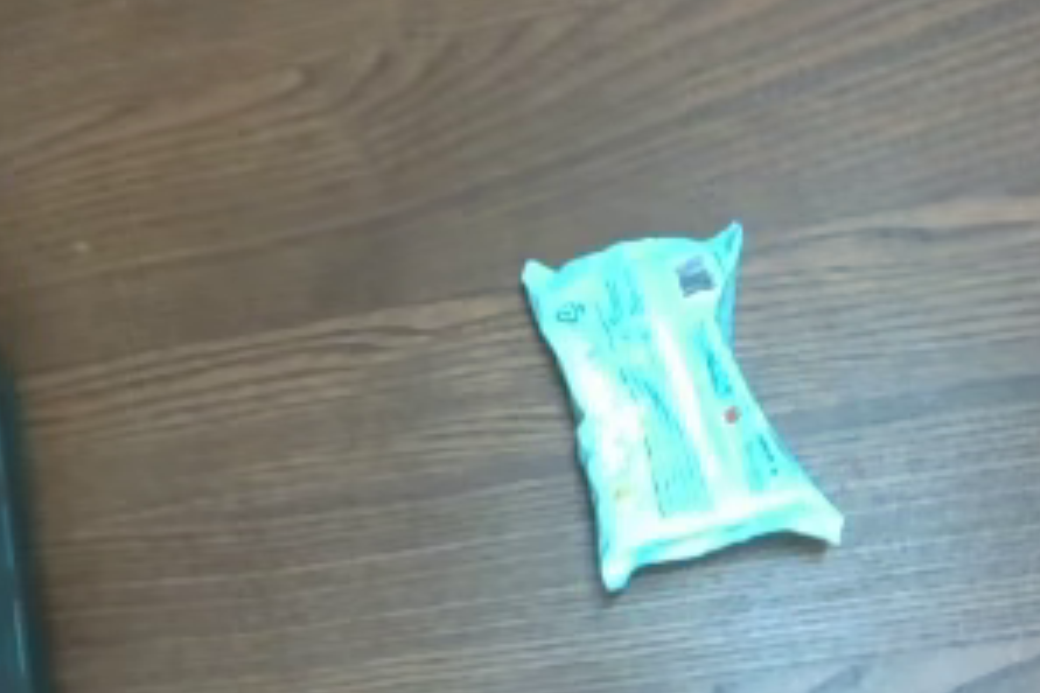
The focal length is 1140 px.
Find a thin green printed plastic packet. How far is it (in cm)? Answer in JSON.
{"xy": [698, 484], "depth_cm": 38.8}
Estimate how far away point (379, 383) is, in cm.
44.7
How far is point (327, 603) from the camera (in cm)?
42.2
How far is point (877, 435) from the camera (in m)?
0.411
